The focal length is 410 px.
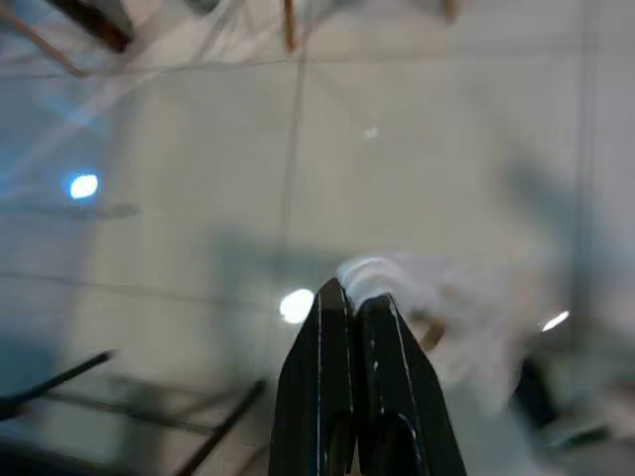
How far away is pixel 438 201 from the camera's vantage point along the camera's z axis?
798 millimetres

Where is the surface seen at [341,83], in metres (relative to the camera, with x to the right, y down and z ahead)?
(0.047, -0.332, 0.880)

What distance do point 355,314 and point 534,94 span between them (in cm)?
86.1

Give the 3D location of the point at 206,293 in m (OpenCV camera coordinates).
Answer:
(-0.255, 0.128, 0.911)

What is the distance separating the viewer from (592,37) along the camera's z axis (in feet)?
2.566

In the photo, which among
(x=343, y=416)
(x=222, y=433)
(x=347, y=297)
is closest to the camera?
(x=343, y=416)

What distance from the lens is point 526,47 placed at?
2.614 ft

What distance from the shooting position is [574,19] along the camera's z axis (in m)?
0.792

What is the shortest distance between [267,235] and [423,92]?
0.442 meters

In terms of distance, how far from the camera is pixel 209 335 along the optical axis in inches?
35.00

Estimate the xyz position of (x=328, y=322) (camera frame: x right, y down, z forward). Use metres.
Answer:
(0.002, 0.018, 0.082)

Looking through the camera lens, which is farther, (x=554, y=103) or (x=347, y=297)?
(x=554, y=103)

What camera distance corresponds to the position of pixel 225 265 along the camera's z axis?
91.0 centimetres

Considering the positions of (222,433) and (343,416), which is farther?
(222,433)

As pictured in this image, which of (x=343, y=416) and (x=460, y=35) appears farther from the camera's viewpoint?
(x=460, y=35)

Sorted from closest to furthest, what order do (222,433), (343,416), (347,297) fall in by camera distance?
(343,416) → (347,297) → (222,433)

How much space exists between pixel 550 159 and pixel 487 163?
116 millimetres

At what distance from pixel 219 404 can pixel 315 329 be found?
2.853 ft

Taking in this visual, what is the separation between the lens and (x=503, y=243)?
77.5 cm

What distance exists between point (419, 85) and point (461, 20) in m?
0.161

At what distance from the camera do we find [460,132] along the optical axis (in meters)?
0.799

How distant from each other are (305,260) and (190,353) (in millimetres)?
337

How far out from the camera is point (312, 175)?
2.876 feet
